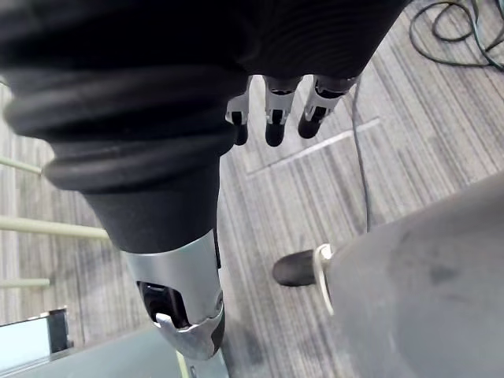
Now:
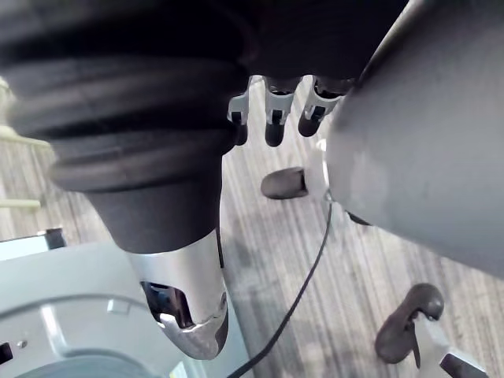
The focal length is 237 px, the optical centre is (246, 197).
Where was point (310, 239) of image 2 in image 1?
[331, 332]
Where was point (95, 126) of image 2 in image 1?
on the gripper
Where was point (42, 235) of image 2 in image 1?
[45, 317]
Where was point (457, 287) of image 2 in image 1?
out of view
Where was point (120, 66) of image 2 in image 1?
on the gripper
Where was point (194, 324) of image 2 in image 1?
on the gripper
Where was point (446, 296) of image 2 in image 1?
out of view
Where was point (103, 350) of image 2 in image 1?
out of view
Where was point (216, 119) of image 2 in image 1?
on the gripper
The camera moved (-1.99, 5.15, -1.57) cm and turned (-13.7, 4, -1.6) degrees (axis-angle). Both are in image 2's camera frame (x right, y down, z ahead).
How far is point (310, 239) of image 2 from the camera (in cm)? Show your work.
Match in image 1: (331, 332)
Lens distortion: small
With the camera's turn undone = (331, 332) rotated by (13.7, -4, 1.6) degrees = (303, 265)
Disparity in y = 265 − 239 = 26 px
Pixels from centre = 265 − 197 = 68 px
Depth = (focal length × move down − pixels from centre × move ahead) / disparity = (237 × 5.15 − 68 × (-1.57)) / 26 = (1220.55 − (-106.76)) / 26 = 1327.31 / 26 = 51.1 cm
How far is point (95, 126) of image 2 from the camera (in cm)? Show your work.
Match in image 1: it moves with the camera, so can't triangulate
Depth ≈ 3.9 cm
